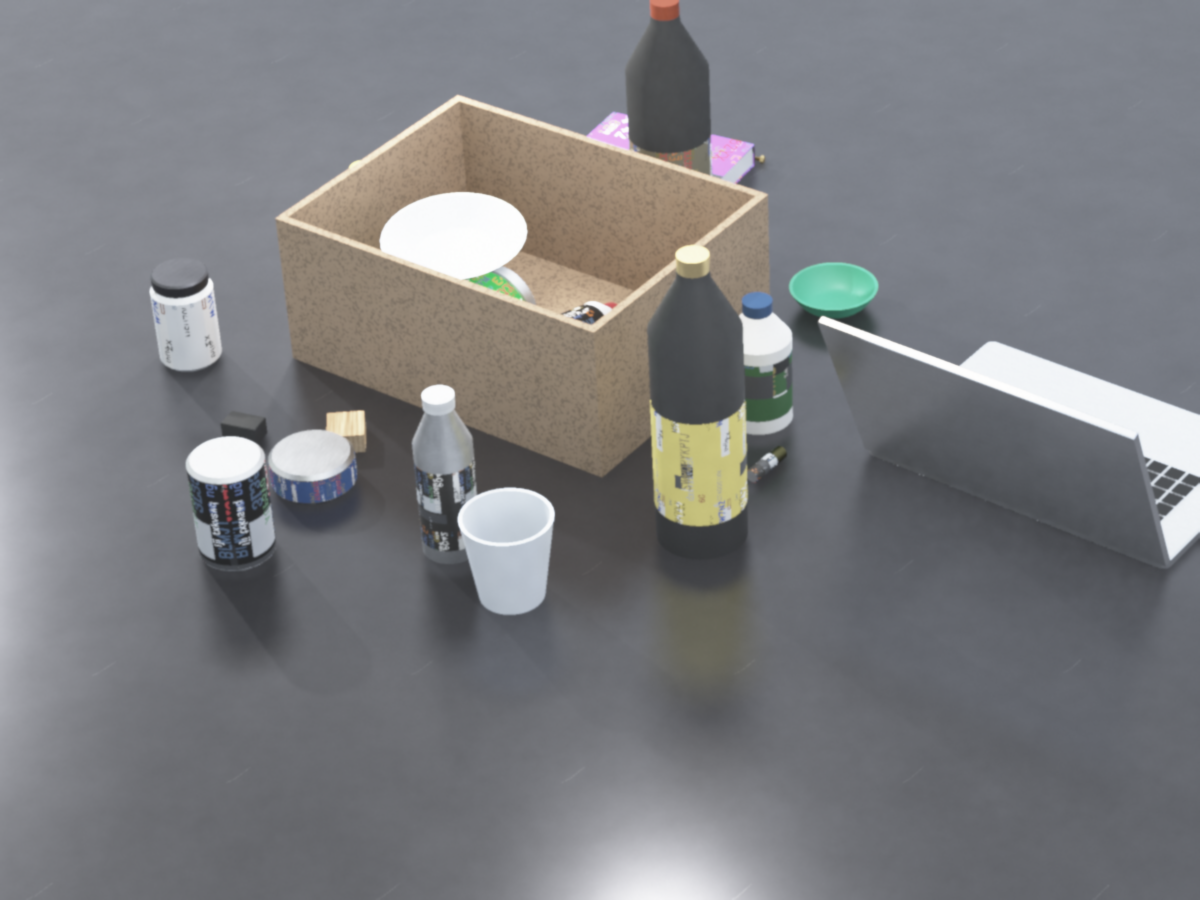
How far from the camera would you say the can at (231, 504) is?
Answer:
Around 2.87 m.
How far from the camera would you say the point at (771, 799) is?
Answer:
Around 2.63 m.
How far from the camera would you say the block at (349, 427) is?
Answer:
Around 3.08 m.
How far from the camera would you say the bowl at (833, 289) is?
Answer:
Around 3.27 m.
How far from the camera would you say the point at (406, 317) is?
Answer:
Around 3.08 m.
How far from the camera would you say the bottle at (698, 415) is?
Answer:
Around 2.81 m.
How far does the can at (231, 504) sit from the block at (349, 427)?
Answer:
approx 0.23 m
